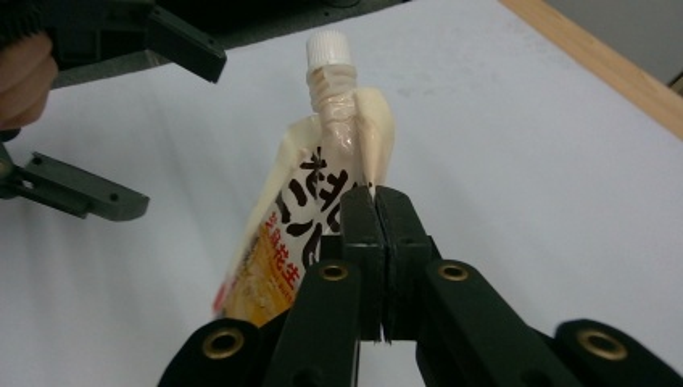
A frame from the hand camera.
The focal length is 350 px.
Input: At what distance from the camera does the spot at pixel (395, 24) appear?
Output: Estimated at 36.6 cm.
Input: What is the distance between the camera and the spot at pixel (181, 129)?
Output: Maybe 27.8 cm.
Input: I want to know how far the spot at pixel (313, 349) is from the camera.
Output: Depth: 5.1 cm.
Input: If you measured from the camera, would the spot at pixel (617, 307) or the spot at pixel (620, 41) be closer?
Output: It looks like the spot at pixel (617, 307) is nearer.
Input: Estimate the camera's range to the spot at pixel (63, 260).
Output: Roughly 21.7 cm.
Input: Between the spot at pixel (63, 260) and the spot at pixel (395, 24), how far is it?
Output: Around 35.1 cm, point to point.
